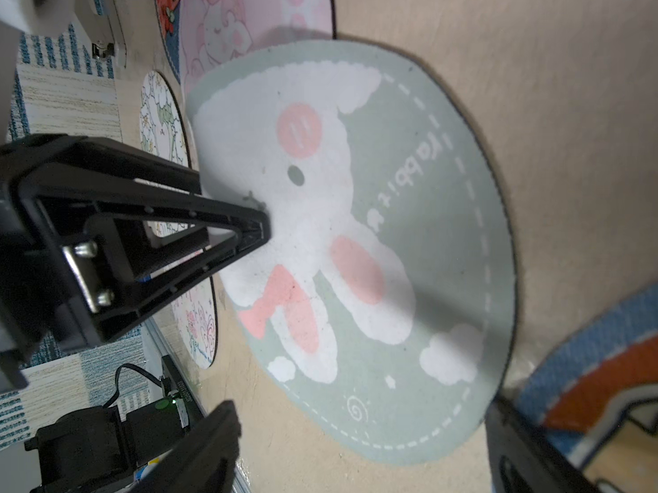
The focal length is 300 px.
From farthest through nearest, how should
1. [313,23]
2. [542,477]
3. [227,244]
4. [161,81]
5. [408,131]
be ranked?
1. [161,81]
2. [227,244]
3. [313,23]
4. [408,131]
5. [542,477]

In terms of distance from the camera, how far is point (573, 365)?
72 millimetres

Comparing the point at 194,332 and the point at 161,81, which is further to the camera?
the point at 194,332

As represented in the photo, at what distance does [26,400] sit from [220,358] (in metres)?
0.569

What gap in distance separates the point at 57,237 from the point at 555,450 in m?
0.169

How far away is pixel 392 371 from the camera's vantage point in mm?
125

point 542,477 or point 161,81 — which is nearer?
point 542,477

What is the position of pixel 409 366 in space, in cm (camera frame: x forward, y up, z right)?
(11.7, -4.5, 3.3)

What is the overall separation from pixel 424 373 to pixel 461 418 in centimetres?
1.8

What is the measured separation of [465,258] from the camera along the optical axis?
0.092 metres

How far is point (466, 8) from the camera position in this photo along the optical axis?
0.268 ft

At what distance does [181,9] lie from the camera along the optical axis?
0.234 meters

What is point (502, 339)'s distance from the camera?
0.282ft

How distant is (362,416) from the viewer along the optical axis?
14.5cm

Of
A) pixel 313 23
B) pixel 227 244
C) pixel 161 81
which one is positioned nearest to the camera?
pixel 313 23

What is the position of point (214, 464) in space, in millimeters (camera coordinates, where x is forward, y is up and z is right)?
(85, -55, -30)

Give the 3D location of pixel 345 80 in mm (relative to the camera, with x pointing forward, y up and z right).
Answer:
(118, 60, 7)

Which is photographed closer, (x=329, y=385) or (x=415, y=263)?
(x=415, y=263)

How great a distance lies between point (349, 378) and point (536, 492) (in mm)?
92

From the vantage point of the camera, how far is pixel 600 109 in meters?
0.062

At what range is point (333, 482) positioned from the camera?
0.579ft

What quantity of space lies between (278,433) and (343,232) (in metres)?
0.168

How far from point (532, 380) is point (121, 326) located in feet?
0.516
